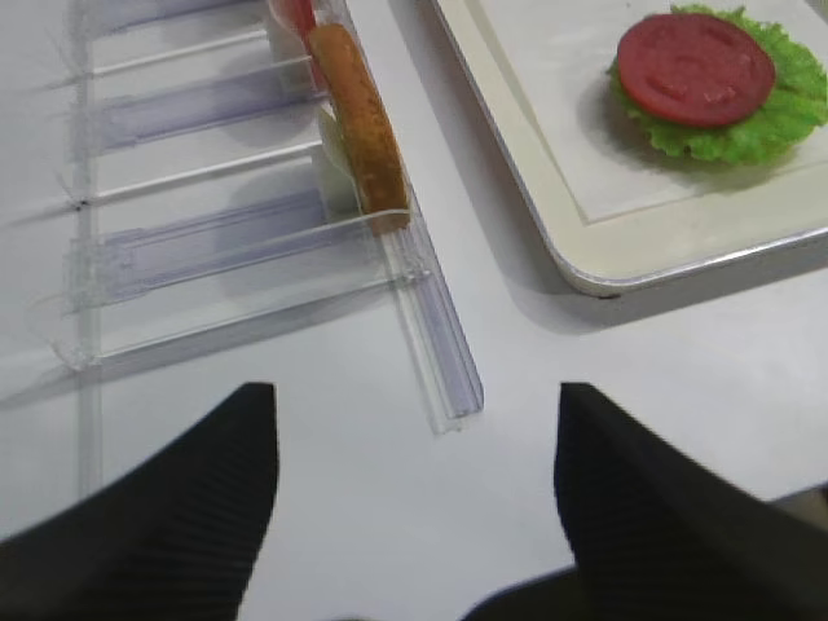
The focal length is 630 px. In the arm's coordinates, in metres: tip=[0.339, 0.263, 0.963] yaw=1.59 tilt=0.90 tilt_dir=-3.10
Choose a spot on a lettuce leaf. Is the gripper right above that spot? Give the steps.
Lettuce leaf: pixel (763, 123)
Where the gripper would land: (428, 546)
Error right in the image ≈ 0.181 m
Error up in the image ≈ 0.204 m
Image right, in the arm's axes = (cos(yaw), sin(yaw)) = (cos(1.59), sin(1.59)) = (-0.019, 1.000)
Image up, in the arm's axes = (-sin(yaw), cos(yaw)) = (-1.000, -0.019)
Move = error right * image right + error up * image up = 0.181 * (-0.019, 1.000) + 0.204 * (-1.000, -0.019) = (-0.207, 0.177) m
Goal = tip + move = (0.339, 0.263) + (-0.207, 0.177) = (0.132, 0.440) m
Length of the move = sqrt((-0.207)^2 + 0.177^2) = 0.272 m
Lined up (within 0.02 m)? 0.272 >= 0.02, so no
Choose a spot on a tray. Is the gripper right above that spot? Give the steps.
Tray: pixel (562, 214)
Where the gripper would land: (428, 546)
Error right in the image ≈ 0.075 m
Error up in the image ≈ 0.166 m
Image right, in the arm's axes = (cos(yaw), sin(yaw)) = (cos(1.59), sin(1.59)) = (-0.019, 1.000)
Image up, in the arm's axes = (-sin(yaw), cos(yaw)) = (-1.000, -0.019)
Move = error right * image right + error up * image up = 0.075 * (-0.019, 1.000) + 0.166 * (-1.000, -0.019) = (-0.167, 0.072) m
Goal = tip + move = (0.339, 0.263) + (-0.167, 0.072) = (0.172, 0.335) m
Length of the move = sqrt((-0.167)^2 + 0.072^2) = 0.182 m
Lined up (within 0.02 m)? 0.182 >= 0.02, so no
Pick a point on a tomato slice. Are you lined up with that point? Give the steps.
Tomato slice: pixel (695, 70)
Where the gripper would land: (428, 546)
Error right in the image ≈ 0.152 m
Error up in the image ≈ 0.238 m
Image right, in the arm's axes = (cos(yaw), sin(yaw)) = (cos(1.59), sin(1.59)) = (-0.019, 1.000)
Image up, in the arm's axes = (-sin(yaw), cos(yaw)) = (-1.000, -0.019)
Move = error right * image right + error up * image up = 0.152 * (-0.019, 1.000) + 0.238 * (-1.000, -0.019) = (-0.241, 0.147) m
Goal = tip + move = (0.339, 0.263) + (-0.241, 0.147) = (0.098, 0.410) m
Length of the move = sqrt((-0.241)^2 + 0.147^2) = 0.282 m
Lined up (within 0.02 m)? 0.282 >= 0.02, so no
